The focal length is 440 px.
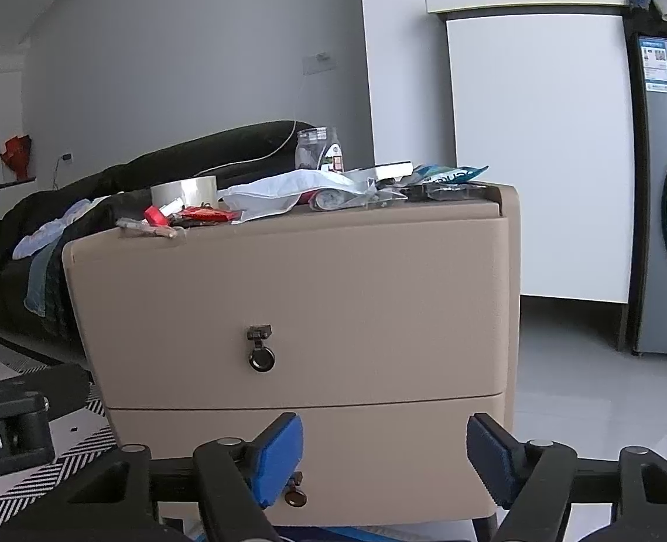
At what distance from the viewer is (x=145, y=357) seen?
37.9cm

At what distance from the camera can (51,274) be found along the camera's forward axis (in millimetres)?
1163

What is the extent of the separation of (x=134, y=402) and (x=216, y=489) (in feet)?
1.240

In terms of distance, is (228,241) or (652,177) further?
(652,177)

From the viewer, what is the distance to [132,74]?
2346mm

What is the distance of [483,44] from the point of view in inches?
36.67

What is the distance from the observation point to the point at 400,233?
0.330m

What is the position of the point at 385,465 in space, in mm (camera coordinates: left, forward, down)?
(-45, 373, 179)

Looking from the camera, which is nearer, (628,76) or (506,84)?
(628,76)

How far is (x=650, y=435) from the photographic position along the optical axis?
0.610 metres

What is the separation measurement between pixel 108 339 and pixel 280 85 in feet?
5.773

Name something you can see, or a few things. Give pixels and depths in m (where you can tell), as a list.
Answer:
- tape roll (183,191)
- crumpled white bag (277,194): 0.363 m
- beige two-drawer cabinet (296,304): 0.350 m
- glass jar (319,147)

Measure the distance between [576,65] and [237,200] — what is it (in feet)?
2.937

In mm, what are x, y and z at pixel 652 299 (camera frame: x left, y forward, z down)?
(-734, 815, 46)

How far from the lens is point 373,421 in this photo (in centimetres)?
36.4

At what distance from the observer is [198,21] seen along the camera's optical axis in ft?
6.591

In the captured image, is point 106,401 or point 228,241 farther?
point 106,401

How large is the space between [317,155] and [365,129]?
1219 millimetres
